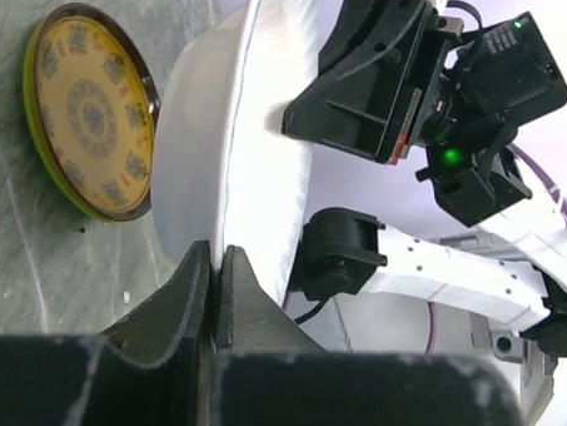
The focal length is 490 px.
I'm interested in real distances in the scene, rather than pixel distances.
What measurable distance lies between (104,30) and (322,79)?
18.2cm

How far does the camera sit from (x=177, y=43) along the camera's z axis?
1.647 feet

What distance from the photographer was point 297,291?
543 mm

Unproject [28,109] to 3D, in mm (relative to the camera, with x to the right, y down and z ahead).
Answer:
(-146, -59, 266)

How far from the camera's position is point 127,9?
1.362 ft

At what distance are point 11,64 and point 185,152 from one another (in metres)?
0.193

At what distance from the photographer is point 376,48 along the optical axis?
0.281m

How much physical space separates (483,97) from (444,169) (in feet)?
0.218

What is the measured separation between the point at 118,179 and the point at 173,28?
22.3 cm

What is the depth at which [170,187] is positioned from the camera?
0.167 metres

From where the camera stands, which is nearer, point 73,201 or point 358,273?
point 73,201

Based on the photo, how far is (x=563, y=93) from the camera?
33.9cm

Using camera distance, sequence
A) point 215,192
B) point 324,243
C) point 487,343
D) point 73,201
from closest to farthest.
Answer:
point 215,192 < point 73,201 < point 324,243 < point 487,343

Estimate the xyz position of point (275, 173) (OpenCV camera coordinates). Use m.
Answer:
(-0.004, -0.021, 0.263)

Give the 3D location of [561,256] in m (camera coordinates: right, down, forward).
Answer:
(0.256, 0.040, 0.474)

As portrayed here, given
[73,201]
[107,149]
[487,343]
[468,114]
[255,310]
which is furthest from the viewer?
[487,343]

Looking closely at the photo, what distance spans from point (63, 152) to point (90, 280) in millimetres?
88

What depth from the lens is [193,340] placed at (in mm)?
77

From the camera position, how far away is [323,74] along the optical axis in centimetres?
27.2

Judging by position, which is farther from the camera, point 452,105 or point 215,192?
point 452,105

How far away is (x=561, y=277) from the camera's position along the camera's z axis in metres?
0.496

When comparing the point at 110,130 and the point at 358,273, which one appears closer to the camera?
the point at 110,130

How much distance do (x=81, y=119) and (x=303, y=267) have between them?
0.282 metres
